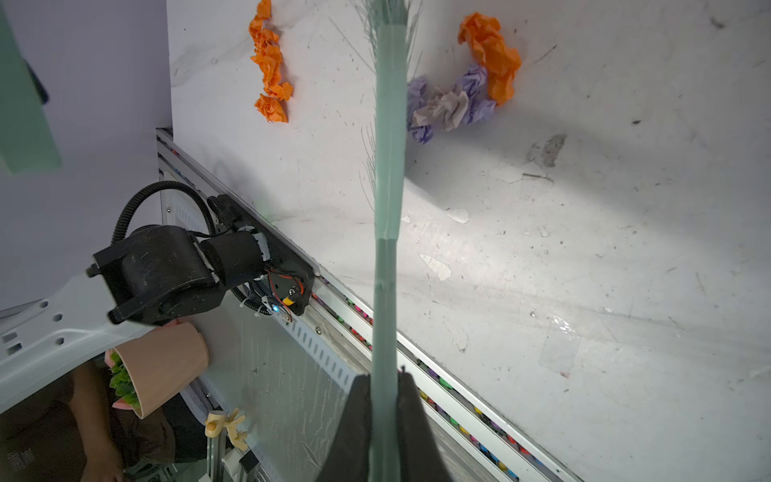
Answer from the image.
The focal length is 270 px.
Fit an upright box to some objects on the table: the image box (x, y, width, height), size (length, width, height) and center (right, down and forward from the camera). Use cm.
1. orange crumpled paper: [458, 12, 64, 94], [4.6, 2.1, 2.3], [6.5, -10.2, 16.0] cm
2. purple crumpled paper: [456, 64, 40, 61], [2.9, 1.7, 2.4], [5.9, -8.6, 16.9] cm

